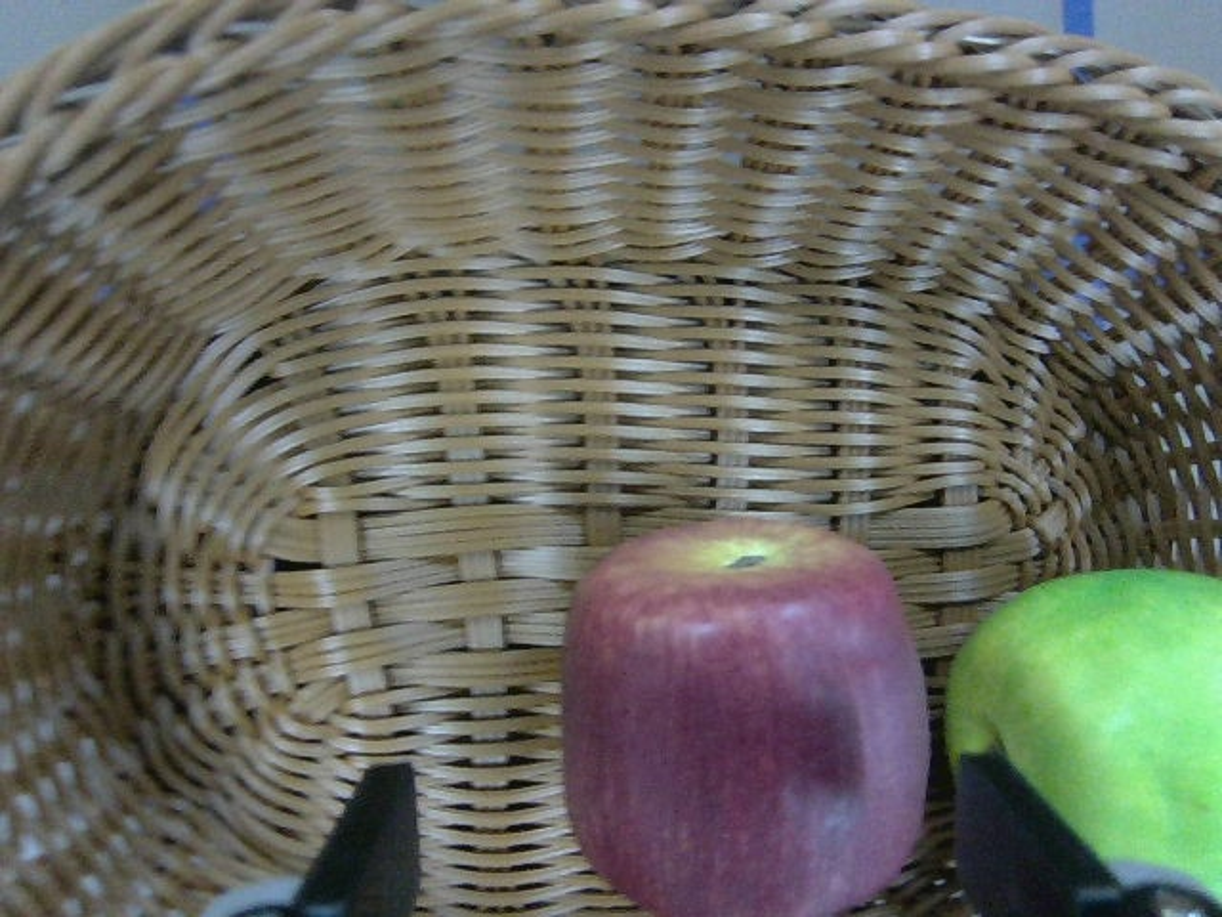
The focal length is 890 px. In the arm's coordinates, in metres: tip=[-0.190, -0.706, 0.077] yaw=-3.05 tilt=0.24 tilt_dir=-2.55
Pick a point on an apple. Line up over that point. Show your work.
Apple: pixel (749, 715)
Going straight down, the gripper lands at: (673, 770)
Error right in the image: about 0.014 m
Error up in the image: about 0.011 m
Image right, in the arm's axes = (cos(yaw), sin(yaw)) = (cos(-3.05), sin(-3.05)) = (-0.996, -0.091)
Image up, in the arm's axes = (-sin(yaw), cos(yaw)) = (0.091, -0.996)
Move = error right * image right + error up * image up = 0.014 * (-0.996, -0.091) + 0.011 * (0.091, -0.996) = (-0.013, -0.012) m
New position = tip + move = (-0.190, -0.706) + (-0.013, -0.012) = (-0.203, -0.718) m
Length of the move = sqrt((-0.013)^2 + (-0.012)^2) = 0.018 m
Lined up before the move (within 0.02 m)? 0.018 < 0.02, so yes
